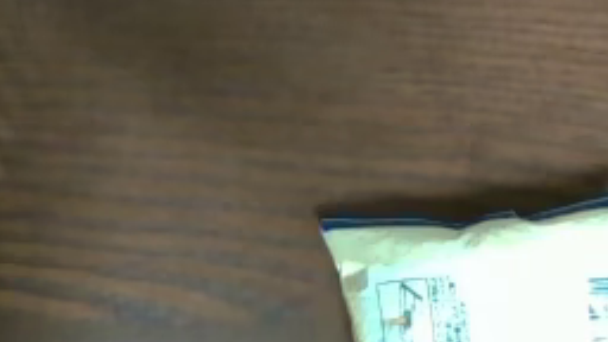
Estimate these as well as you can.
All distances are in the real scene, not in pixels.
Operator: Let me check the distance from the point at (364, 288) to the point at (395, 224). A rough figure will do.
Robot: roughly 3 cm
Operator: Let me check the distance from the point at (485, 229) to the point at (585, 122). A rough figure will do.
Robot: roughly 8 cm
Operator: Let me check the distance from the point at (355, 250) to the point at (518, 148). A rough figure will do.
Robot: roughly 9 cm
